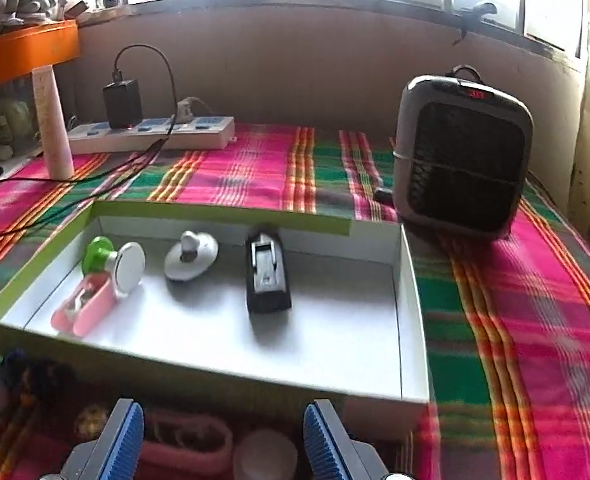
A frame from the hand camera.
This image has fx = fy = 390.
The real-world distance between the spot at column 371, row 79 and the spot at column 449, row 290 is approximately 44.3 centimeters.
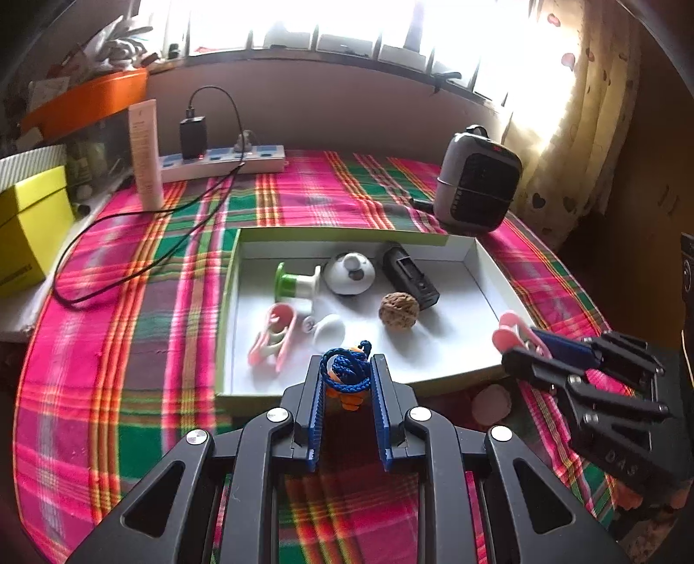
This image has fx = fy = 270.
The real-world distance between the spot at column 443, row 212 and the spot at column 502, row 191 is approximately 9.2 centimeters.
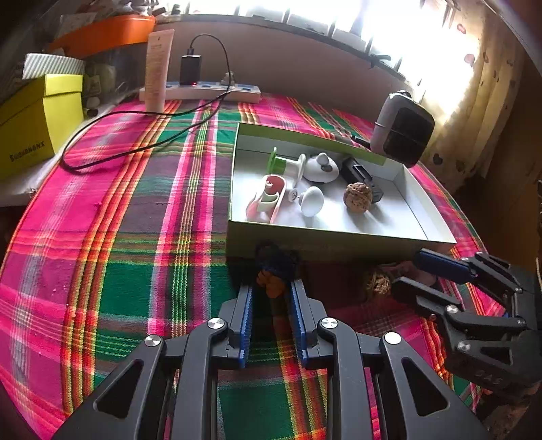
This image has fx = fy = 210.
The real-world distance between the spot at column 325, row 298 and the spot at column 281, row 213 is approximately 7.8 centimeters.
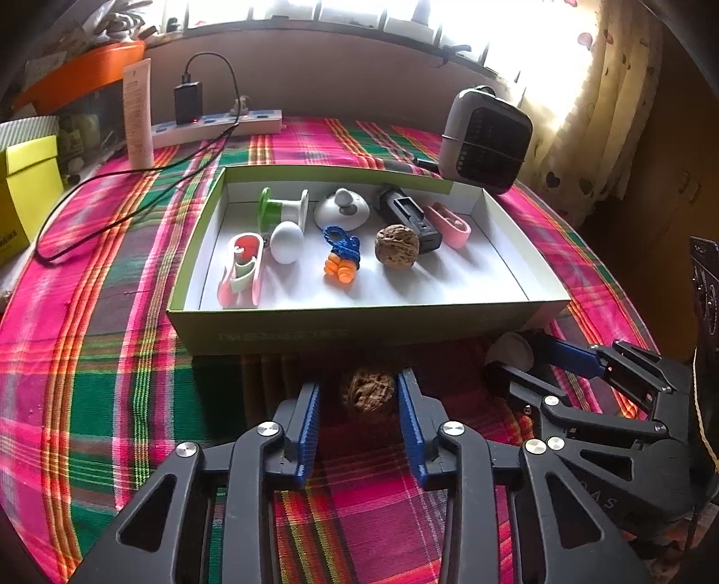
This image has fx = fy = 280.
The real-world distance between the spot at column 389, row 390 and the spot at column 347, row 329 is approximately 3.3 centimeters.
